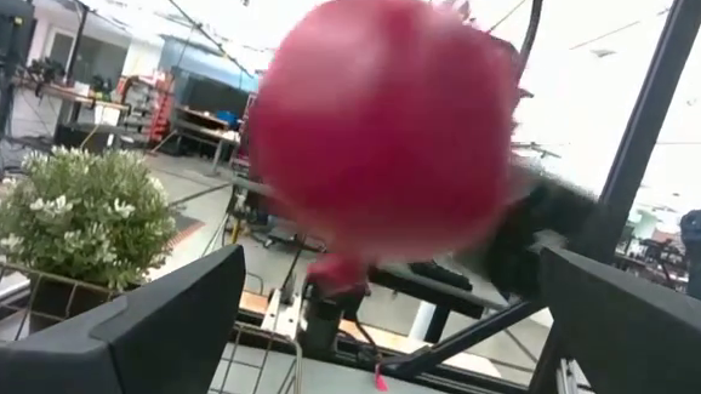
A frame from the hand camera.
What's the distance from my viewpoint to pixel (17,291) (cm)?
Roughly 45.9 centimetres.

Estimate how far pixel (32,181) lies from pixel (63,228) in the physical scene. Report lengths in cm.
Straight line: 6.0 centimetres.

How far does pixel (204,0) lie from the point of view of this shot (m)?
That's 4.563 metres.

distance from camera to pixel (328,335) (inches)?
Roughly 22.5 inches.

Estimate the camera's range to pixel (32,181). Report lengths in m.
About 0.381 metres from the camera.

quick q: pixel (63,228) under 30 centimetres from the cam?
no

